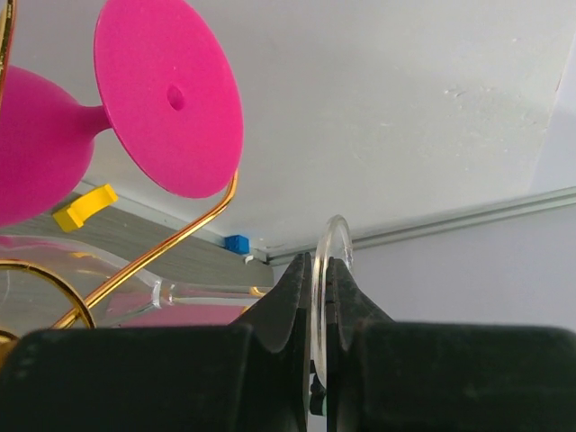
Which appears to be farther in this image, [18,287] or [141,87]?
[18,287]

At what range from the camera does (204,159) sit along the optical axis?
153mm

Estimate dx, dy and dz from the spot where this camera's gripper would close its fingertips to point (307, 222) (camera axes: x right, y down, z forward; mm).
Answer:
(30, -5, 625)

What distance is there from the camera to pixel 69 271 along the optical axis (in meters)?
0.475

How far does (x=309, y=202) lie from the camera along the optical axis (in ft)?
2.217

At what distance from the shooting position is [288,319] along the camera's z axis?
8.6cm

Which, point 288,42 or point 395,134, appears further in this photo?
point 395,134

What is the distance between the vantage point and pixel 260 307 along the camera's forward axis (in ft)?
0.309

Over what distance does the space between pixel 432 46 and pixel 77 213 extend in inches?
17.20

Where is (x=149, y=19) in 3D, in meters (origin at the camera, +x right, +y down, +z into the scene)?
(-0.047, -0.068, 0.137)

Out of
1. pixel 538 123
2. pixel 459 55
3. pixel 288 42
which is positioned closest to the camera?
pixel 288 42

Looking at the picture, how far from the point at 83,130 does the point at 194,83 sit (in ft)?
0.192

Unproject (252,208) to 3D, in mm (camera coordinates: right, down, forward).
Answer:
(-59, -13, 680)

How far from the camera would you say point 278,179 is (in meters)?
0.583

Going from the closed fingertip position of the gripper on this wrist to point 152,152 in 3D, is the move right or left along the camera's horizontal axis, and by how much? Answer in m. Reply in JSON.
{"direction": "left", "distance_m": 0.054}

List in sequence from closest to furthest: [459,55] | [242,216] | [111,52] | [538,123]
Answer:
[111,52] < [459,55] < [538,123] < [242,216]

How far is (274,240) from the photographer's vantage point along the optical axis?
2.843 feet

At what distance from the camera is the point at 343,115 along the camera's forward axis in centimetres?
44.7

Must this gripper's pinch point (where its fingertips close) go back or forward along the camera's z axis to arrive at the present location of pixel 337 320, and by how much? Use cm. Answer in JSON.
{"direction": "back", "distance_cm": 6.5}

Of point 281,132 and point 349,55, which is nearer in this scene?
point 349,55

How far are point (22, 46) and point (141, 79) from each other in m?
0.269

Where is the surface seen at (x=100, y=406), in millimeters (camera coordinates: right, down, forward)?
(-14, 15, 31)

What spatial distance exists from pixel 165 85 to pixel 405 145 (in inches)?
17.04

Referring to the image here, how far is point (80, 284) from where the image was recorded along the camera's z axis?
1.565ft

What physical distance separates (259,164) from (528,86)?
0.343 metres

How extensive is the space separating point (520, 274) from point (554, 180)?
195 mm

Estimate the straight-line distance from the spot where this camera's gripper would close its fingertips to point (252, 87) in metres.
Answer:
0.286
